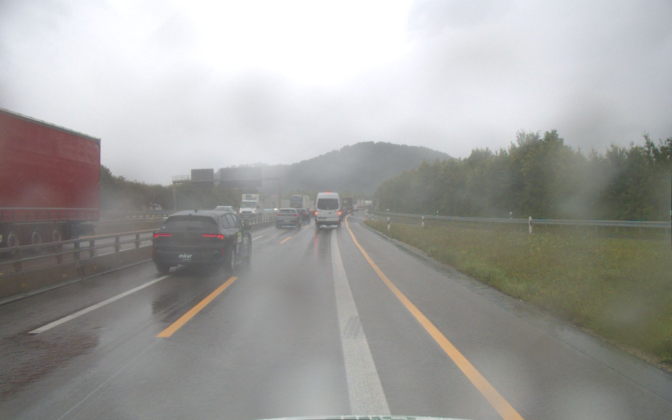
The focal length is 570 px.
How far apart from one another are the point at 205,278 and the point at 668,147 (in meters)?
33.1

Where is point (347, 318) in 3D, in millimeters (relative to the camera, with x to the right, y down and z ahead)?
(83, 1506, 8006)

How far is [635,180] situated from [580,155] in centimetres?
913

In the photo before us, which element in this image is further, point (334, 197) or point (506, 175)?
point (506, 175)

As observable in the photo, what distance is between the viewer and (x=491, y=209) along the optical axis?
59.4 metres

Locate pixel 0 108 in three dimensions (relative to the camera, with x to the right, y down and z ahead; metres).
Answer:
(-9.10, -2.50, 15.07)

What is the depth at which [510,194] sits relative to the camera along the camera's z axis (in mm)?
55161

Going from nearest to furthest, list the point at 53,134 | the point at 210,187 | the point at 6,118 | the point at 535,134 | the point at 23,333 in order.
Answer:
the point at 23,333, the point at 210,187, the point at 6,118, the point at 53,134, the point at 535,134

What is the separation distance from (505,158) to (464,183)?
10.9 meters

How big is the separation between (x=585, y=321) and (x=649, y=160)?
33936 millimetres

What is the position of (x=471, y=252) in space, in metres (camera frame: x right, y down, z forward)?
(4.41, 1.47, 19.13)

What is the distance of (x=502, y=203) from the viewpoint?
5657 cm

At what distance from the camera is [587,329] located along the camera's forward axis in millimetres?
7505

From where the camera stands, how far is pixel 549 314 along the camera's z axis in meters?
8.90

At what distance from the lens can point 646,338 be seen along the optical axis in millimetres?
6863

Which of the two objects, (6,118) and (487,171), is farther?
(487,171)

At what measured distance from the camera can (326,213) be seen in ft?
137

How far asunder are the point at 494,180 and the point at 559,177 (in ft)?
38.4

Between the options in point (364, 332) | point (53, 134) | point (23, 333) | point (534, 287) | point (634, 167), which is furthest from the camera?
point (634, 167)

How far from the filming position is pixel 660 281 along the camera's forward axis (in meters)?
11.7

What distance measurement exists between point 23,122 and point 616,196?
1459 inches

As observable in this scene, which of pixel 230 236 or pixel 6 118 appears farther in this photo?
pixel 6 118

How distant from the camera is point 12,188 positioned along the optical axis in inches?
628
